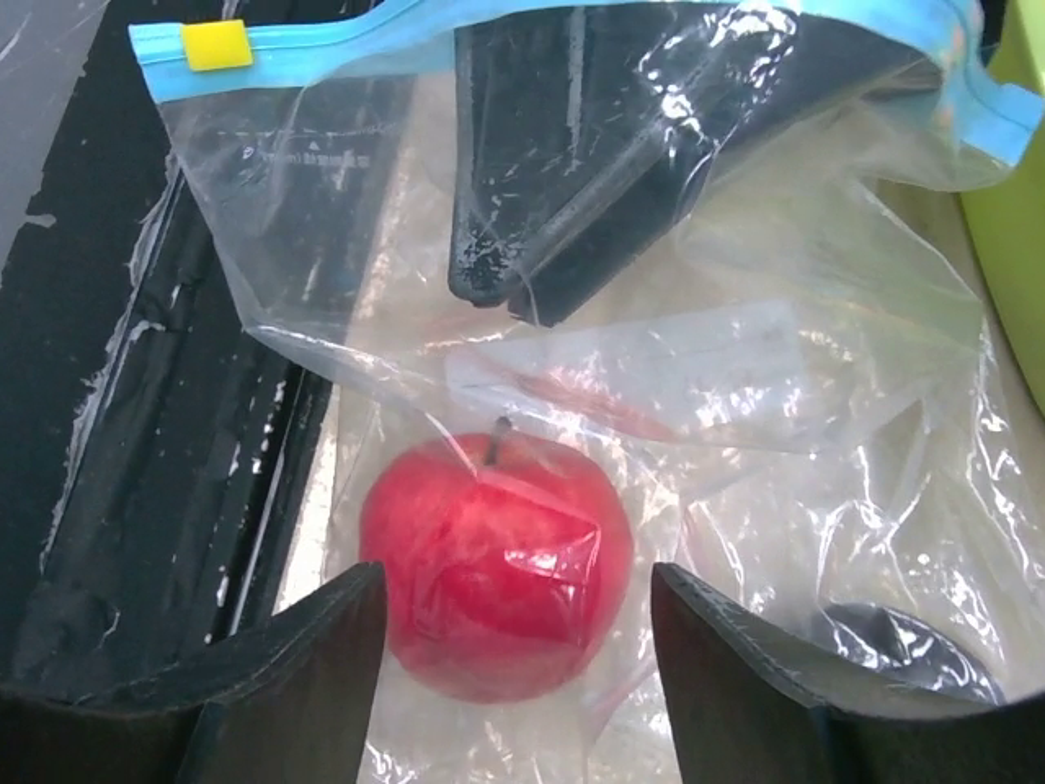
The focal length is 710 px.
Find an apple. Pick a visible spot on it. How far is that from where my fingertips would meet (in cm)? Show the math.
Where the fingertips would meet: pixel (517, 576), depth: about 14.6 cm
Apple: pixel (493, 515), depth: about 17.4 cm
Ahead = object depth - fingertip depth = 17.4 - 14.6 = 2.8 cm
Right of the fingertips: about -0.6 cm
Down from the fingertips: about -0.8 cm
Total distance = sqrt(ahead^2 + right^2 + down^2) = sqrt(2.8^2 + (-0.6)^2 + (-0.8)^2) = 3.0 cm
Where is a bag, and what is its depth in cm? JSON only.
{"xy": [560, 236], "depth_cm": 13.8}
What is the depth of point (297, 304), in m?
0.26
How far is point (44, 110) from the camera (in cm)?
26.7
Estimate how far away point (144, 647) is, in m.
0.23
